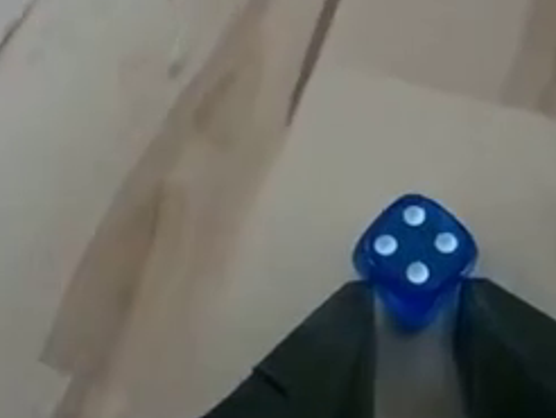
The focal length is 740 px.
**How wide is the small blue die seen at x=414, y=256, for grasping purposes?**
My estimate is 15 millimeters.

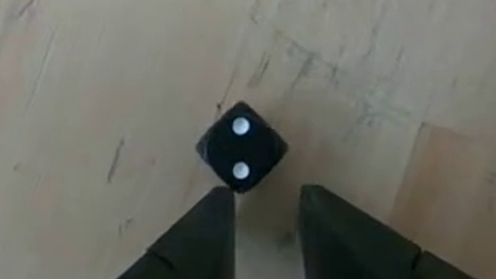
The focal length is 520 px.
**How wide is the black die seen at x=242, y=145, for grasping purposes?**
My estimate is 14 millimeters.

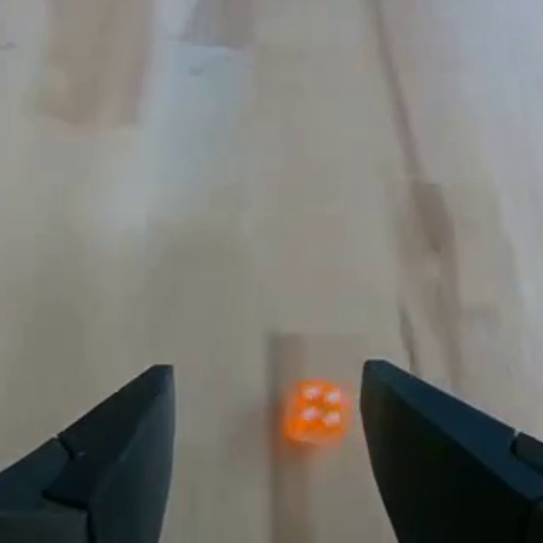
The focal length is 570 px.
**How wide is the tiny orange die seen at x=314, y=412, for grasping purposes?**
My estimate is 18 millimeters.

